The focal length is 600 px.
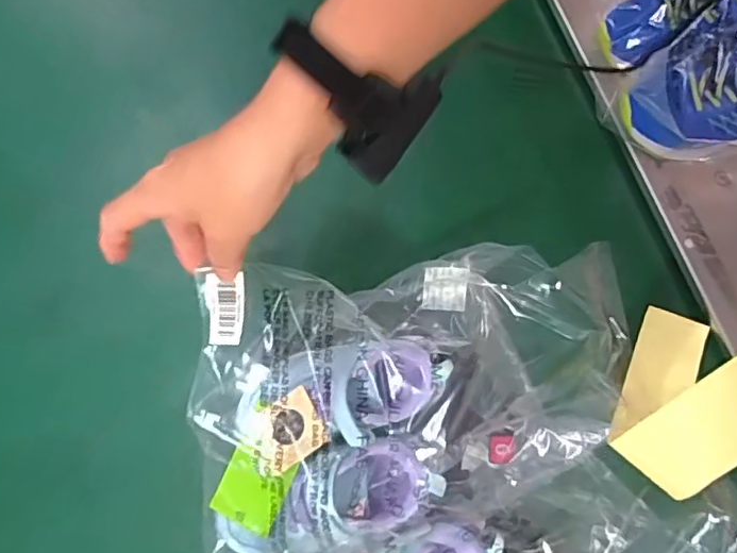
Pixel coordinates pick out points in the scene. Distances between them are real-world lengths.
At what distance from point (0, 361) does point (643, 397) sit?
514 millimetres

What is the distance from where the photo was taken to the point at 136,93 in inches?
22.30

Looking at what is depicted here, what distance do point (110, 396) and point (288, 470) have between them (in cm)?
19.7

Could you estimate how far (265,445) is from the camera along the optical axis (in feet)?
1.38

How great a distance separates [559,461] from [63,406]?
39.7cm

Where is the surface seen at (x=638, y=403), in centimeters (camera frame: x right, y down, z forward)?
(21.3, 10.0, 45.3)

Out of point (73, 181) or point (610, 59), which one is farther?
point (73, 181)

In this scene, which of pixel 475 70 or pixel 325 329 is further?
pixel 475 70

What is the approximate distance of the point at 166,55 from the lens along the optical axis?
57.6cm

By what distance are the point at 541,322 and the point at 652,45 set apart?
242mm

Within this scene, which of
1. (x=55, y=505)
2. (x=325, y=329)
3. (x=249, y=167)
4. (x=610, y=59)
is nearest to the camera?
(x=249, y=167)

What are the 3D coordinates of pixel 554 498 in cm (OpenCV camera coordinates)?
(14.4, 16.9, 45.6)

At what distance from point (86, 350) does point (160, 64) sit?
0.26 meters

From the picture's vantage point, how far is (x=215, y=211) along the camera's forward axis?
13.20 inches

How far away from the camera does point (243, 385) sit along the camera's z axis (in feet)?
1.41

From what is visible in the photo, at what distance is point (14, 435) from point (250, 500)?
220 millimetres

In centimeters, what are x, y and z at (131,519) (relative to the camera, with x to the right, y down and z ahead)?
(-18.2, 18.9, 52.1)

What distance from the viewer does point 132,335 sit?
0.55m

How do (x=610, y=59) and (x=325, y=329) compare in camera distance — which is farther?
(x=610, y=59)

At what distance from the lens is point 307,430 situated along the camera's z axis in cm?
43.3

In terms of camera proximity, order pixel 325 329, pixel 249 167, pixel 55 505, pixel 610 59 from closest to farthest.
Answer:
pixel 249 167 < pixel 325 329 < pixel 610 59 < pixel 55 505

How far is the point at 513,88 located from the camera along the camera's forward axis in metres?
0.50

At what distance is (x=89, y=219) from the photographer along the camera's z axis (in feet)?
1.80
